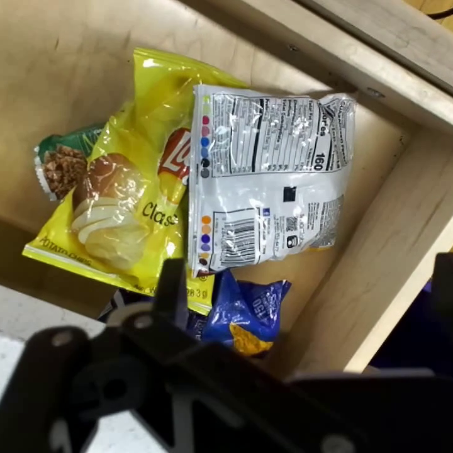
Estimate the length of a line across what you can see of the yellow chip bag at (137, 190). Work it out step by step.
Physical size ≈ 15.3 cm
Endpoints: (89, 277), (208, 65)
Apparent size = √((208 - 89)² + (277 - 65)²) = 243 px
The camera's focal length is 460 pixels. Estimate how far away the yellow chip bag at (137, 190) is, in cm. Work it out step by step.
Distance = focal length · physical size / apparent size = 460 · 15.3 / 243 = 29.0 cm
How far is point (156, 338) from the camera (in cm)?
10.9
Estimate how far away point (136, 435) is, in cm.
23.5
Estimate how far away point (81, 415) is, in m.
0.109
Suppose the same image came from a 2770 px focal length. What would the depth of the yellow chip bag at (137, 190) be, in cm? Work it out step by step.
Distance = focal length · physical size / apparent size = 2770 · 15.3 / 243 = 174.4 cm
